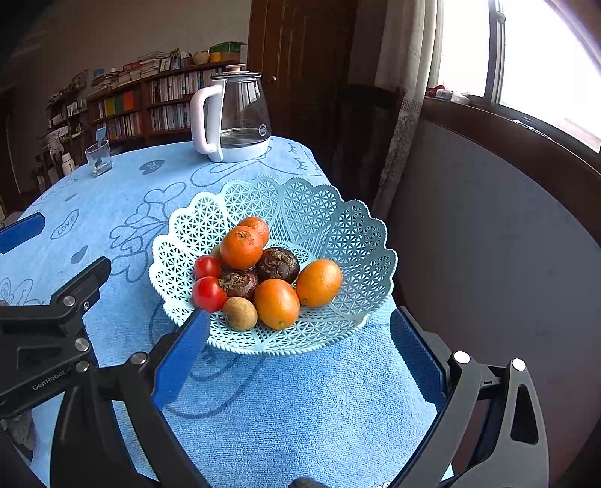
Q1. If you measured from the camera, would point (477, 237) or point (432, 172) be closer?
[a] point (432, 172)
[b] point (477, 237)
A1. b

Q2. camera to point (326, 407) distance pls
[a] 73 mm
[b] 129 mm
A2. b

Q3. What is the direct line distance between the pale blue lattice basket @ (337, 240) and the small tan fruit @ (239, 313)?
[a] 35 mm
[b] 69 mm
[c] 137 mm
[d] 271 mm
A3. c

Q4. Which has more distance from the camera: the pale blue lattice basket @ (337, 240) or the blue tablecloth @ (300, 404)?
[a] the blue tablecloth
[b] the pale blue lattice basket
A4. b

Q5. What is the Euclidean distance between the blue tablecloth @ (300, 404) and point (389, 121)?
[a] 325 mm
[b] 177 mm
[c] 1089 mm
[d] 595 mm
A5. c

